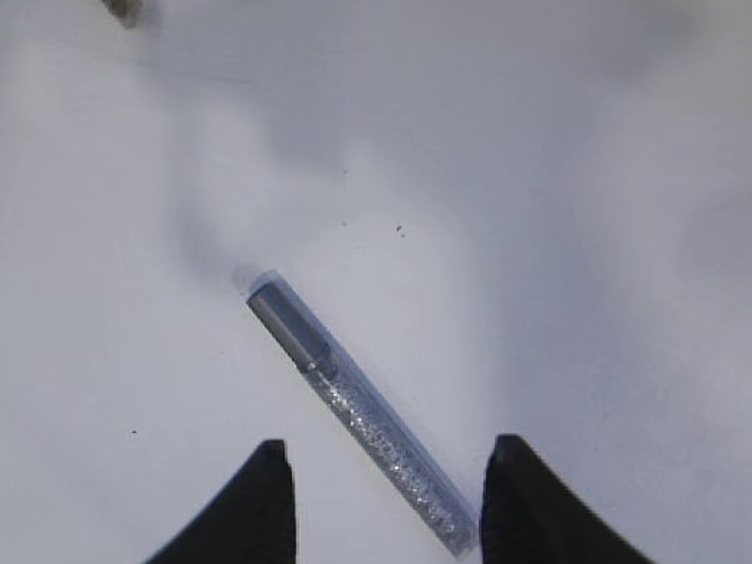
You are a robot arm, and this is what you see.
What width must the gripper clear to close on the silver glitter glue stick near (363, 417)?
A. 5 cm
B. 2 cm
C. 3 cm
B
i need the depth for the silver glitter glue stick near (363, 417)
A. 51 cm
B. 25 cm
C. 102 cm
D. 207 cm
B
